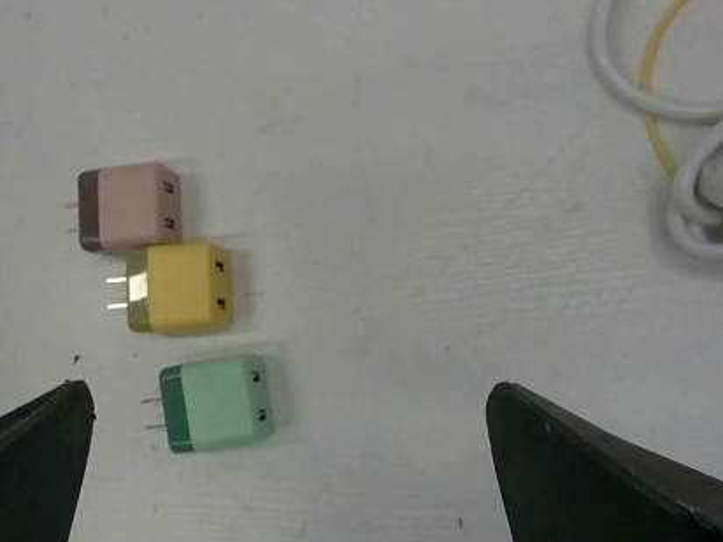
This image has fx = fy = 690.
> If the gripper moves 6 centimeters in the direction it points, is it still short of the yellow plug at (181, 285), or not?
Yep
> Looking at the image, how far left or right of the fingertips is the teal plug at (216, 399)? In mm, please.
Left: 34 millimeters
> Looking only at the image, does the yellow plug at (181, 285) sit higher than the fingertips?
Yep
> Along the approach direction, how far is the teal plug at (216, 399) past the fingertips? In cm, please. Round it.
9 centimeters
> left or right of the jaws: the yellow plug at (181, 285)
Left
